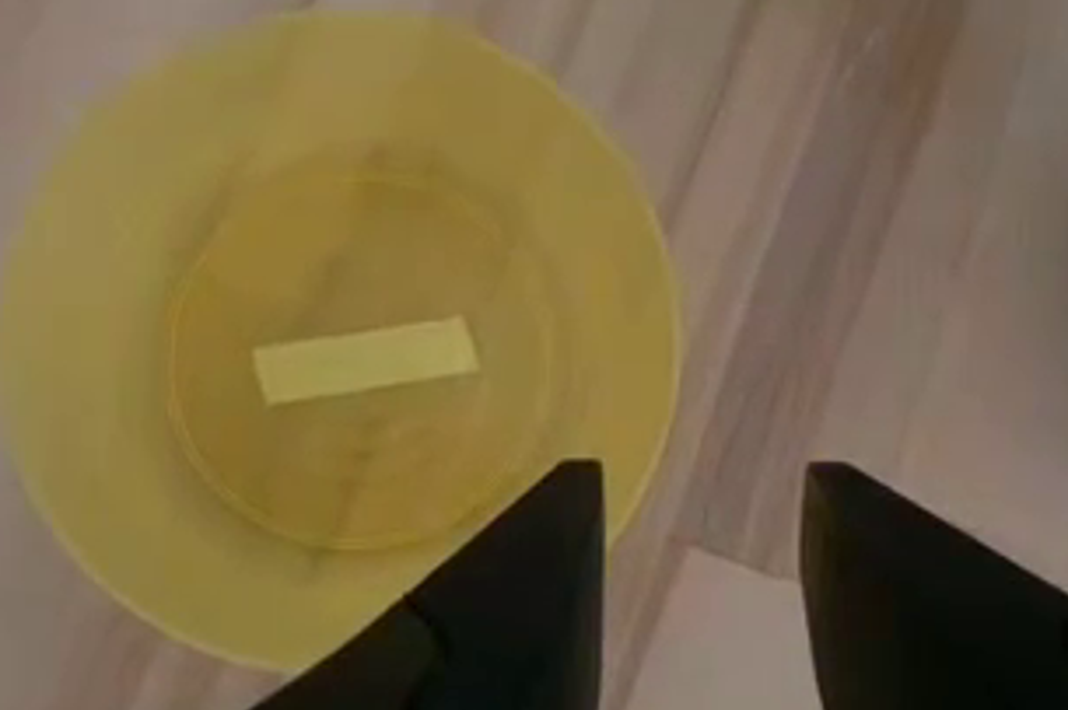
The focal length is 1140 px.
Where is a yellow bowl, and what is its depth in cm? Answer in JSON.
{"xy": [337, 306], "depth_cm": 23.6}
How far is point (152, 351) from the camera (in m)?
0.23
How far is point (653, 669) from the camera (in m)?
0.24
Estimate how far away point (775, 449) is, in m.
0.25
